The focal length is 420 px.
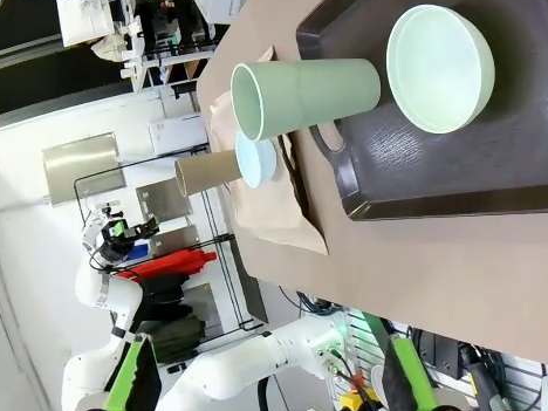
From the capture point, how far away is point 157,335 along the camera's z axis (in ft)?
13.12

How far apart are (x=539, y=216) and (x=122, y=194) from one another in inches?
158.59

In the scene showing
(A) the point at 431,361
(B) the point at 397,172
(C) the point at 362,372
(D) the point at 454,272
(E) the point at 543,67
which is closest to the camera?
(E) the point at 543,67

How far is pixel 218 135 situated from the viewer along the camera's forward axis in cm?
107.4

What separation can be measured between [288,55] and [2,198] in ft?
13.02

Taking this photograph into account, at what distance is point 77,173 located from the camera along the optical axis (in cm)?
383.2

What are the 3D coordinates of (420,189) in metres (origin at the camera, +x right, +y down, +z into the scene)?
(0.170, -0.020, 0.473)

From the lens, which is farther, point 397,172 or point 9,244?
point 9,244

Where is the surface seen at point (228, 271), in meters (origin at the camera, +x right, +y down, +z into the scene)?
(-0.455, 0.661, 4.257)

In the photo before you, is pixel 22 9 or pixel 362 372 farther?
pixel 22 9

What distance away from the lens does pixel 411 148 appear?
18.44 inches

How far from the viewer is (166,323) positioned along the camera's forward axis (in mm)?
4098

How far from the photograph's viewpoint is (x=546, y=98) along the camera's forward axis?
11.56 inches

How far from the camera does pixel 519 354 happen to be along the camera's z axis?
37.9 cm

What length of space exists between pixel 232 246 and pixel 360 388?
3366 mm

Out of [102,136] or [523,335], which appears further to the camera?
[102,136]

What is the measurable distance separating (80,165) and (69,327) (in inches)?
63.62

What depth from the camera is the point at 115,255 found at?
0.98 m

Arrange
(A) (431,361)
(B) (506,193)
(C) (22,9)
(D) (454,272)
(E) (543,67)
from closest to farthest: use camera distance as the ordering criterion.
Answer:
(E) (543,67) → (B) (506,193) → (D) (454,272) → (A) (431,361) → (C) (22,9)

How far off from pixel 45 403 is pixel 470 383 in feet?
14.62

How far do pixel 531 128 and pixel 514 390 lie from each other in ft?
1.53

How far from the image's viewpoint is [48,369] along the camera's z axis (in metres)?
3.73

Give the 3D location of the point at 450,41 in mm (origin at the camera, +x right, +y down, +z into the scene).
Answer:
(162, -152, 350)
